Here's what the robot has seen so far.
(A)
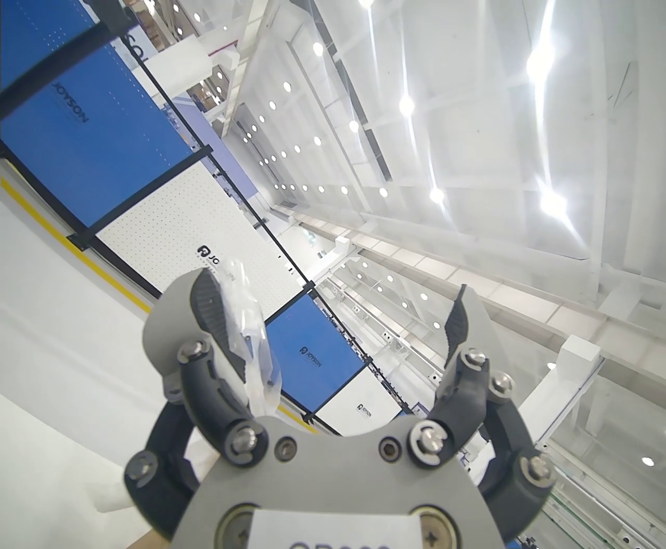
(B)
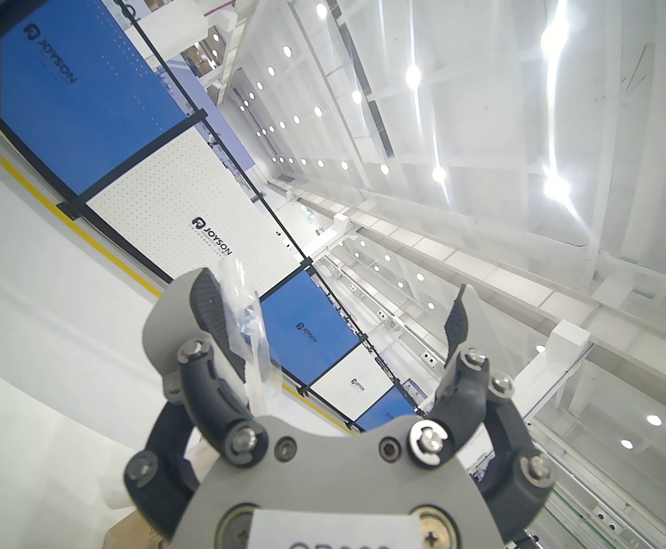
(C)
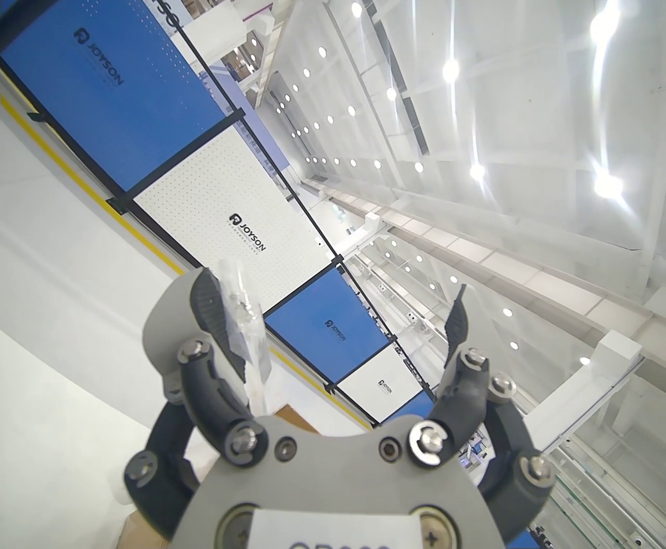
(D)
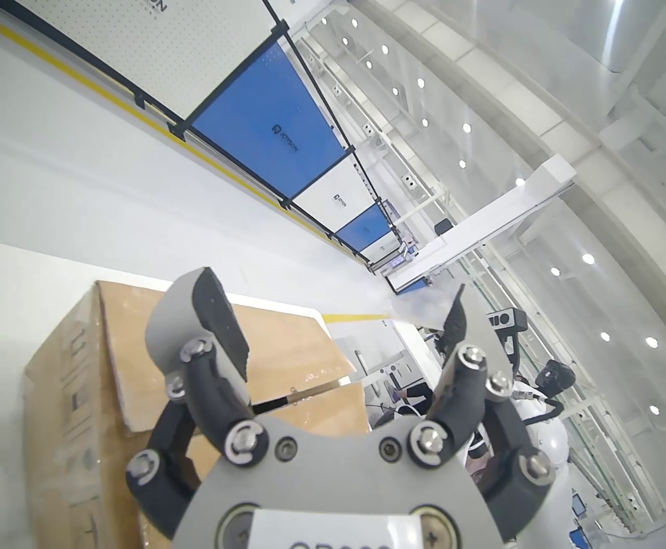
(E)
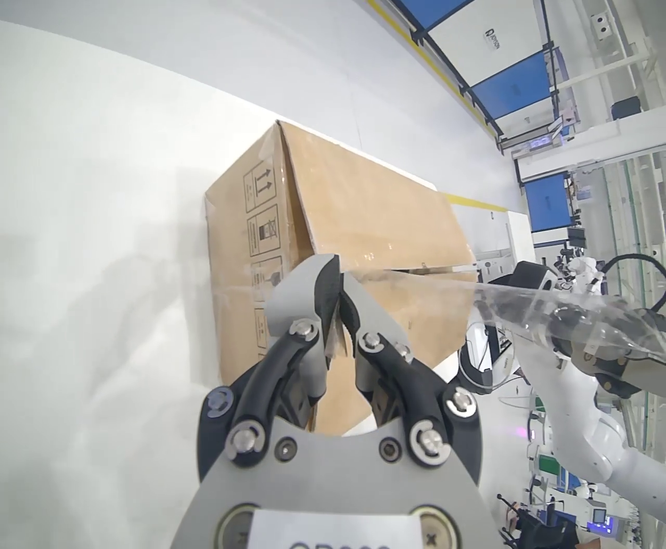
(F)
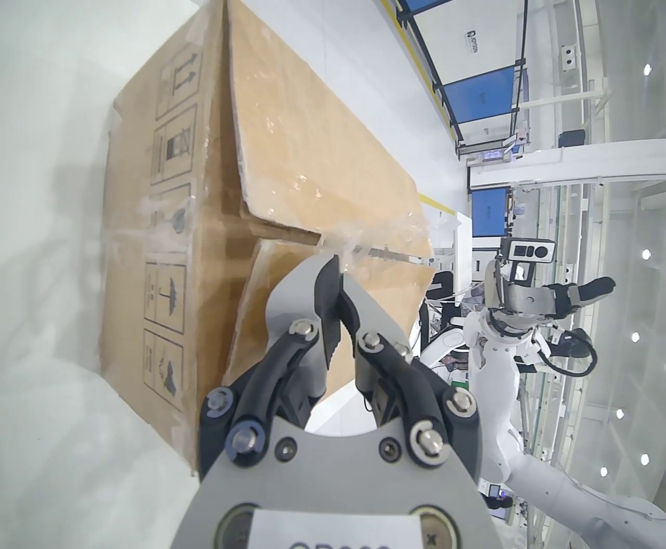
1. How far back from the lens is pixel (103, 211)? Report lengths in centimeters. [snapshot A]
170
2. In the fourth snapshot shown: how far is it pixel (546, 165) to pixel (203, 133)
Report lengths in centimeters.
741
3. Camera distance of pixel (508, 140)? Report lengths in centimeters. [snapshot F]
485
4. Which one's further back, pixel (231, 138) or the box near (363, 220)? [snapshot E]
pixel (231, 138)
